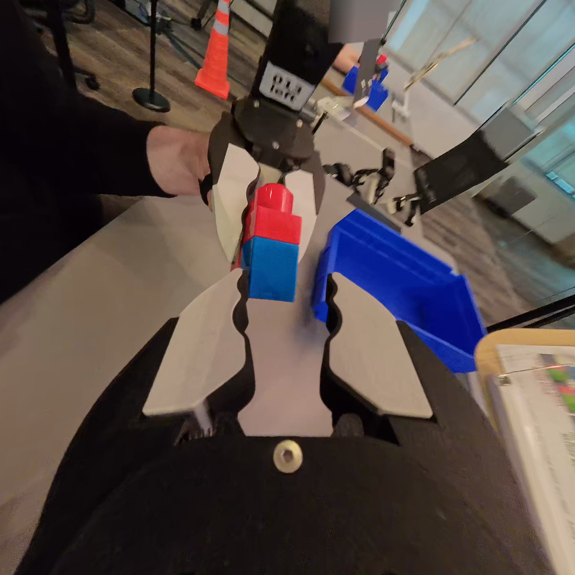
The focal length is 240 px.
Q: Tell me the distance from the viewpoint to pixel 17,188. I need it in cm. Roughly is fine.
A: Approximately 23cm.
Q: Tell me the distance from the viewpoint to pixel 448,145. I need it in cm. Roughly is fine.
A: Approximately 429cm.
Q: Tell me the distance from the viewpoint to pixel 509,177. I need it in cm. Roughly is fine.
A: Approximately 424cm.
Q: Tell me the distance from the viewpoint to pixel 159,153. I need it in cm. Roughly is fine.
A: Approximately 28cm.
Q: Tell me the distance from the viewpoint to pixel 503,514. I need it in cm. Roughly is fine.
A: Approximately 5cm.
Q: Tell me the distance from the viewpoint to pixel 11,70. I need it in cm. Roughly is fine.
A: Approximately 21cm.
